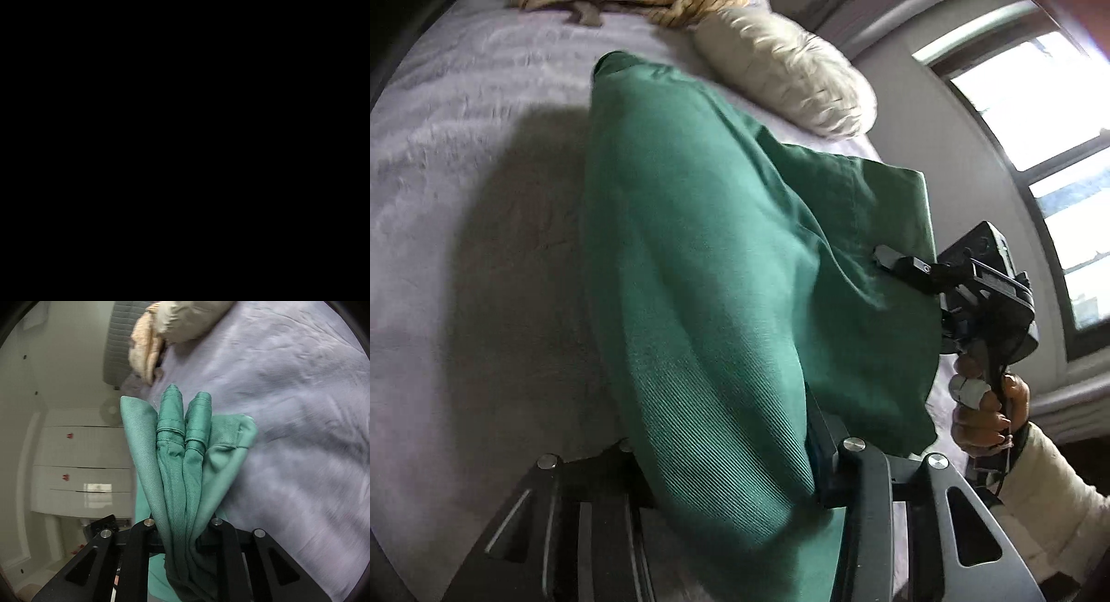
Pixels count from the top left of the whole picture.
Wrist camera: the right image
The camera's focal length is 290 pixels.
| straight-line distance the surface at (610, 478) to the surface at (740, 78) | 17.9 inches |
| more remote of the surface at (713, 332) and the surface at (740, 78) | the surface at (740, 78) |
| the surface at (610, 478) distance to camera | 2.6 inches |
